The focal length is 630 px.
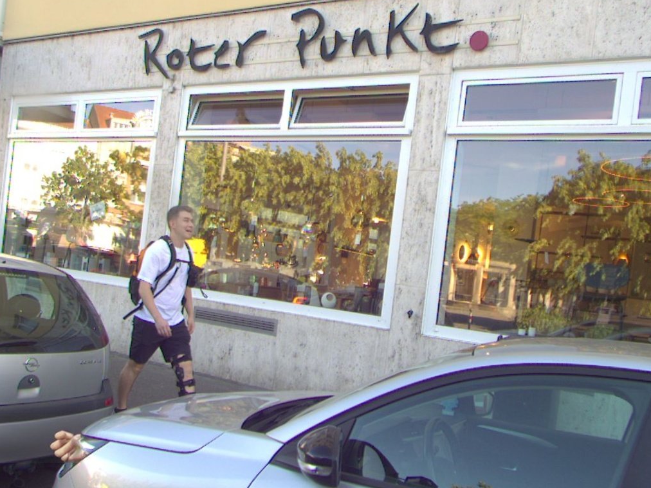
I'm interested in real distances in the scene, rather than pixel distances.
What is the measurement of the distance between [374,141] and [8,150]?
641cm

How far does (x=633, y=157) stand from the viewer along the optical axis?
21.5 ft

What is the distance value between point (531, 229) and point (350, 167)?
11.3 ft

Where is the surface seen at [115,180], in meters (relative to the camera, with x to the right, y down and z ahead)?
(-5.06, -1.45, 15.28)

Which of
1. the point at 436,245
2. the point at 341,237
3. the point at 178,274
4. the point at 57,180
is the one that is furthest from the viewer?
the point at 341,237

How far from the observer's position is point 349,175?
40.2ft

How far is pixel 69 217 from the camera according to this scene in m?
9.99

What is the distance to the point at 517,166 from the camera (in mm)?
11539

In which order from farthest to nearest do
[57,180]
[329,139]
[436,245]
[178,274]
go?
[57,180]
[329,139]
[436,245]
[178,274]

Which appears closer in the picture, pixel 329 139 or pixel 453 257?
pixel 453 257

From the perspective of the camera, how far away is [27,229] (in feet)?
32.9

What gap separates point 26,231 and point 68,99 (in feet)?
7.06

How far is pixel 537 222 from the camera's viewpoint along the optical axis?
11.6 meters

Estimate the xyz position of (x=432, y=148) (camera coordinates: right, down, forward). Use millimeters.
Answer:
(1079, -925, 6528)

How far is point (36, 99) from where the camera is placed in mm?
9810

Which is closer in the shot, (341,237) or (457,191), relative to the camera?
(457,191)

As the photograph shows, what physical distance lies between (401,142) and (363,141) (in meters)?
0.51

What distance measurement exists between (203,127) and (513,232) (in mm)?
6024

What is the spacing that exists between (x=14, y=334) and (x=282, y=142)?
4.42 meters

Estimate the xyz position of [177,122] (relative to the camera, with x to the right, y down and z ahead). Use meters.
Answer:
(-1.93, -1.51, 8.31)

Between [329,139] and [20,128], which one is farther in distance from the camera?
[20,128]

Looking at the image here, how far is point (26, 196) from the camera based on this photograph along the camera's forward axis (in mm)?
10336

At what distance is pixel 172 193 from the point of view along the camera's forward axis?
27.1ft
